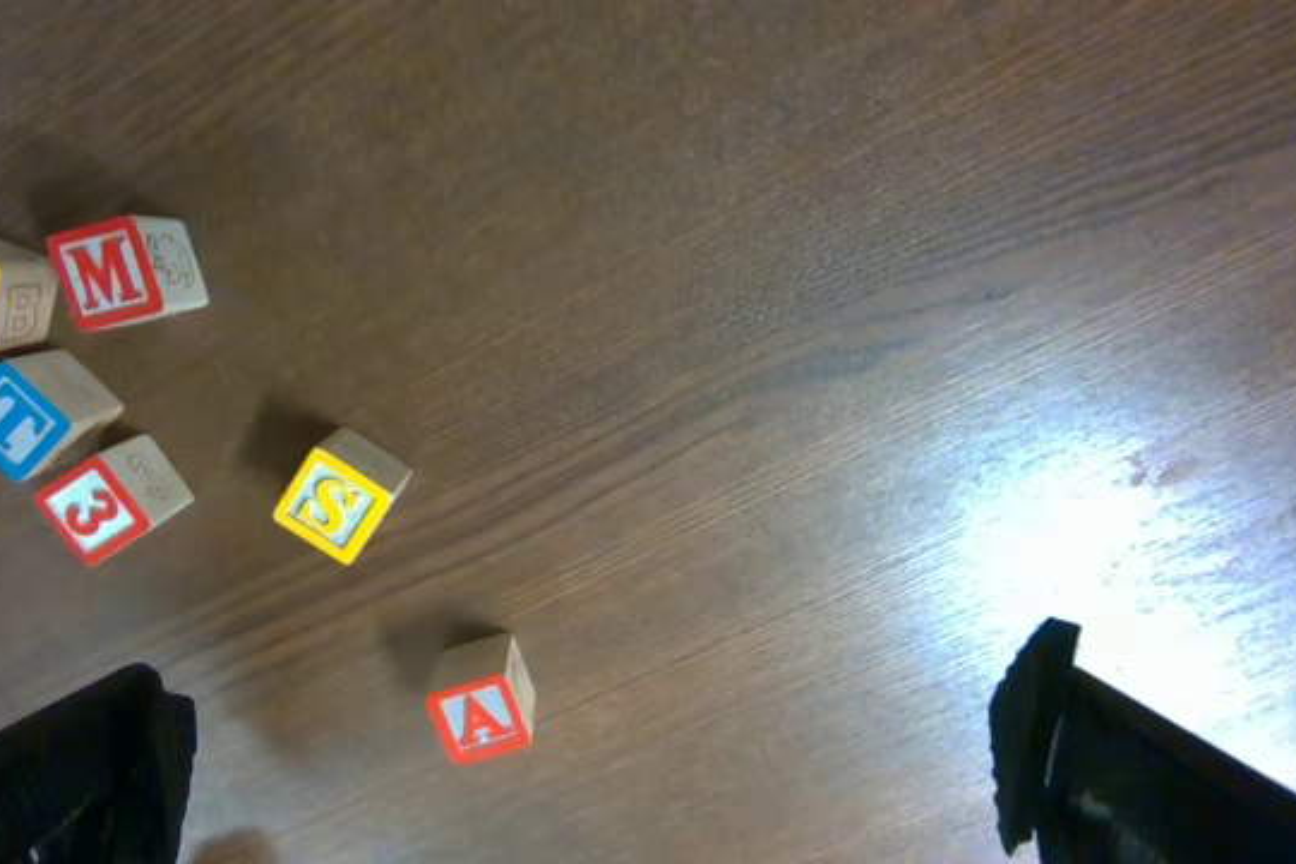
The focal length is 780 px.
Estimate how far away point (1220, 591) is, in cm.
28.7
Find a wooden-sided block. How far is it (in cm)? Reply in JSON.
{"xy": [481, 699], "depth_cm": 27.1}
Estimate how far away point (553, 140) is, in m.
0.258
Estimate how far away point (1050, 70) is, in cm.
24.8
